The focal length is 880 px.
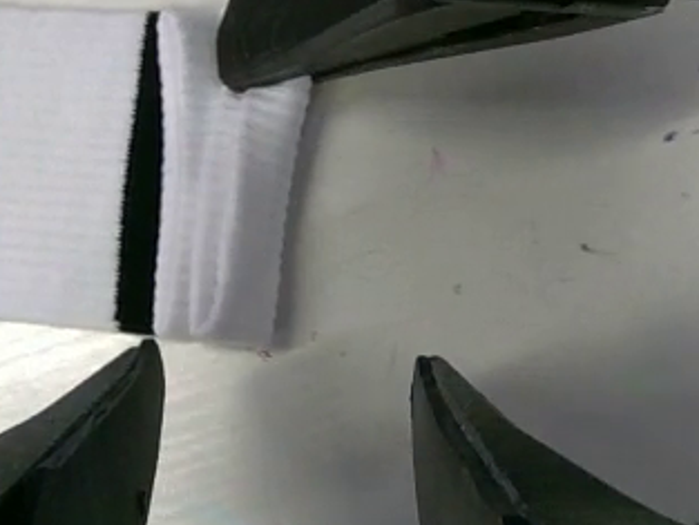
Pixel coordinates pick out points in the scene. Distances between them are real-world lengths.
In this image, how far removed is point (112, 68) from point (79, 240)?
41mm

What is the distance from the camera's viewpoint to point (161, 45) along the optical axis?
0.196 m

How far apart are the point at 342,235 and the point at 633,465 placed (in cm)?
8.0

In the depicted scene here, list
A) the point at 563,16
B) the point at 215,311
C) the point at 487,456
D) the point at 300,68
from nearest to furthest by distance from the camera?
the point at 487,456, the point at 563,16, the point at 300,68, the point at 215,311

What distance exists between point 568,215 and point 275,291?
0.067 m

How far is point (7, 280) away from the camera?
0.196 metres

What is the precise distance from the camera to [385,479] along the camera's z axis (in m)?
0.190

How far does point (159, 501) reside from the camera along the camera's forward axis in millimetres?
191

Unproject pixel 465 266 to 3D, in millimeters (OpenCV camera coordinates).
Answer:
(25, 1, 194)

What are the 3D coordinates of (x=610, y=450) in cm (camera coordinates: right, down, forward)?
(5.6, 4.0, 18.9)

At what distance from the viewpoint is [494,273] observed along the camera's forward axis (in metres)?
0.193

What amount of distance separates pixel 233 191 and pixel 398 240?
3.8 cm

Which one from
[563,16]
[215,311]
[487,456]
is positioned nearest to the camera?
[487,456]

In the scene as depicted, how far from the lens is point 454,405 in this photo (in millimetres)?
117

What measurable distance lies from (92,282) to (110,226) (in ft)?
0.044

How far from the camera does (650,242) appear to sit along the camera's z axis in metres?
0.193

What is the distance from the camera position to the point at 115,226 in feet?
0.646

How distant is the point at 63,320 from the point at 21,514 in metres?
0.120

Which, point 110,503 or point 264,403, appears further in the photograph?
point 264,403

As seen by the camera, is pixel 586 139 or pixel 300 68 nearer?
pixel 300 68

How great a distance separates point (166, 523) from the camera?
0.191m

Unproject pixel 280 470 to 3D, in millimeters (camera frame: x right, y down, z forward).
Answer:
(-15, 46, 191)
